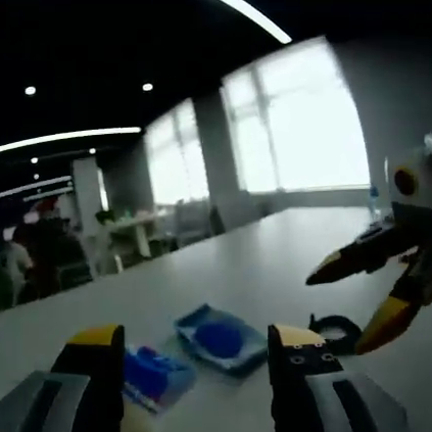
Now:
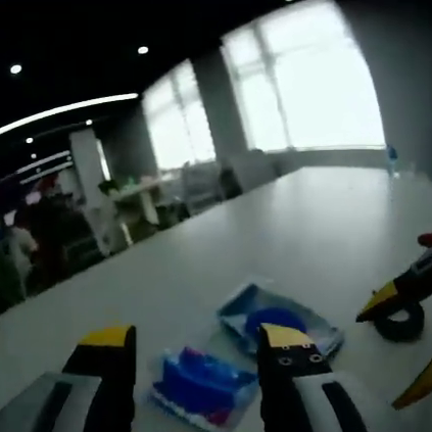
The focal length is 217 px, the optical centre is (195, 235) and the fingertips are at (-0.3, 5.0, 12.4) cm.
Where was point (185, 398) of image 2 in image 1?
[140, 384]
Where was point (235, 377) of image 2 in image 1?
[174, 367]
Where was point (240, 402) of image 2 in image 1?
[174, 384]
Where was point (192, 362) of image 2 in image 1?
[148, 356]
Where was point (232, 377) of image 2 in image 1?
[172, 367]
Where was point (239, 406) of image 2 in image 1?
[174, 388]
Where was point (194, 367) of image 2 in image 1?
[149, 359]
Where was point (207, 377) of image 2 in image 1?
[157, 366]
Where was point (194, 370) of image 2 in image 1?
[149, 361]
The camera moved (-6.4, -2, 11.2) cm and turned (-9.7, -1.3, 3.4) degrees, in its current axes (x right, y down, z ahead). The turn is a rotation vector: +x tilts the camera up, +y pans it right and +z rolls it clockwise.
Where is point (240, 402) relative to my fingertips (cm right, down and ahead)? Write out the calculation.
Match in image 1: (174, 384)
Lens distortion: too large to triangulate
Depth ≈ 19.6 cm
Right of the camera ≈ 5.4 cm
Down from the camera ≈ 19.9 cm
From the fingertips = (right, down, depth) - fingertips = (5.4, 19.9, 19.6) - (-0.3, 5.0, 12.4) = (5.7, 14.9, 7.2) cm
Between the fingers? no
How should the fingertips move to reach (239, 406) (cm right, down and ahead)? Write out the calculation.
Match in image 1: (174, 388)
Lens distortion: too large to triangulate
Depth ≈ 19.4 cm
Right of the camera ≈ 5.3 cm
Down from the camera ≈ 20.5 cm
From the fingertips = (right, down, depth) - fingertips = (5.3, 20.5, 19.4) - (-0.3, 5.0, 12.4) = (5.6, 15.5, 7.0) cm
Between the fingers? no
